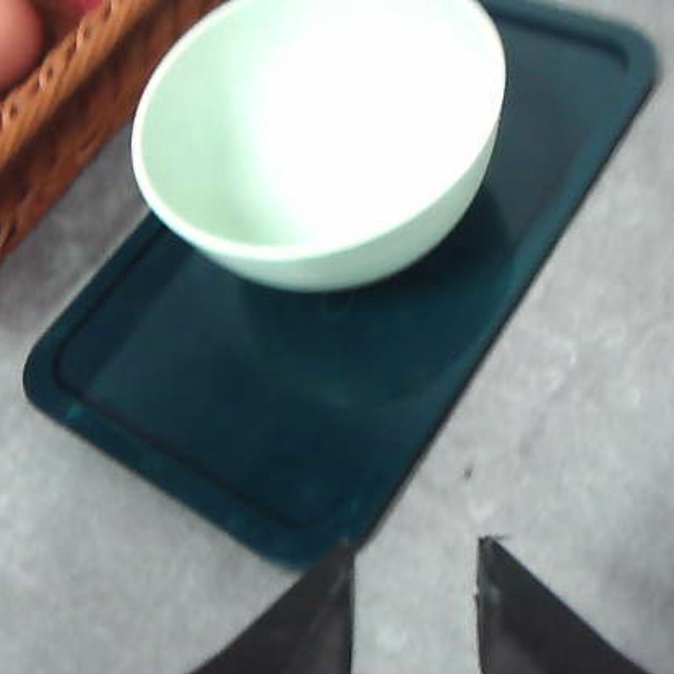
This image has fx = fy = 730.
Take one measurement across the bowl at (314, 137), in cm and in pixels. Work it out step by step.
Actual size ≈ 12.4 cm
Opposite edges: (132, 145), (492, 145)
Size in the image = 492 - 132 = 360 px
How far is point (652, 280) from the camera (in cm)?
27.6
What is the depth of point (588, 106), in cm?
31.0
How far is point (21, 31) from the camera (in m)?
0.35
